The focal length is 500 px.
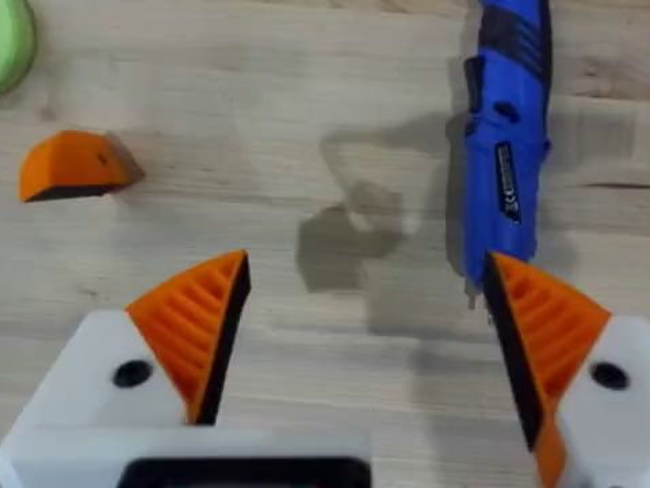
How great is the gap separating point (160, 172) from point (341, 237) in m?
0.137

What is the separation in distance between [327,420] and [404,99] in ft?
0.808

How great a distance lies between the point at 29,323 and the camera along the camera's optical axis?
1.288ft

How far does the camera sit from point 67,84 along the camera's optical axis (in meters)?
0.359

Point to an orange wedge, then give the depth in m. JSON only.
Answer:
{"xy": [75, 166], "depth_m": 0.311}

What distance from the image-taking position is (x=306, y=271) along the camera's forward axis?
1.199 feet

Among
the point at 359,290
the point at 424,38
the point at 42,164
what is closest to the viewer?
the point at 42,164

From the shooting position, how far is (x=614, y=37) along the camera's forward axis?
12.51 inches

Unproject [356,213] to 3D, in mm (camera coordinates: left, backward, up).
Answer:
(-23, -355, 22)

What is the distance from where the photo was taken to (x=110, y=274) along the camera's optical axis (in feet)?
1.246

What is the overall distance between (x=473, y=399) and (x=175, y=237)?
0.829 ft

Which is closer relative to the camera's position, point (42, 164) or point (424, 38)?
point (42, 164)

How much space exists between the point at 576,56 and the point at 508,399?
0.827ft

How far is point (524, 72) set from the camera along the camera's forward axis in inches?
11.50

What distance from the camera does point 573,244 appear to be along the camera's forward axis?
344 millimetres

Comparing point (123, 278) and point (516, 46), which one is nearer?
point (516, 46)

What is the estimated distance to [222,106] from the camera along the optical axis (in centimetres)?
35.1

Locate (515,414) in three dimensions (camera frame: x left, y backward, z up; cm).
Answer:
(-14.5, -37.0, -13.0)
